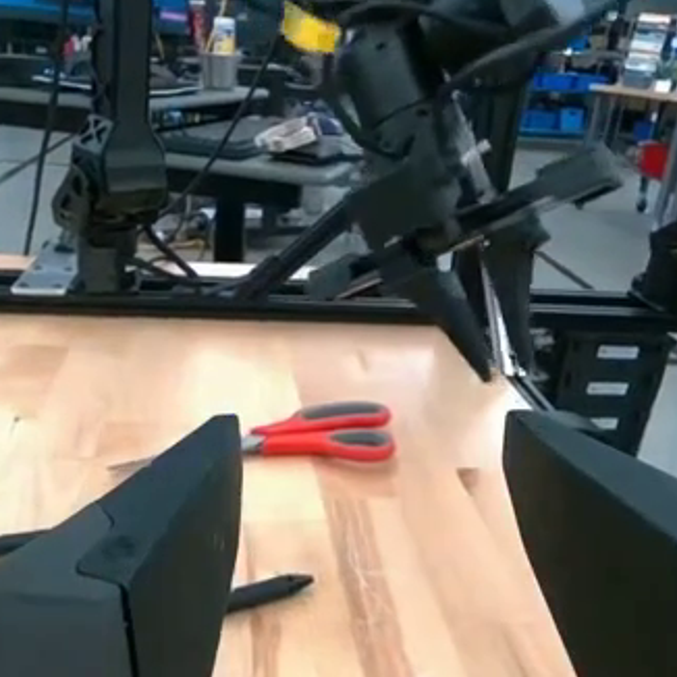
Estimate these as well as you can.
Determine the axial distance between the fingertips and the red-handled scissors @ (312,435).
~0.302 m.

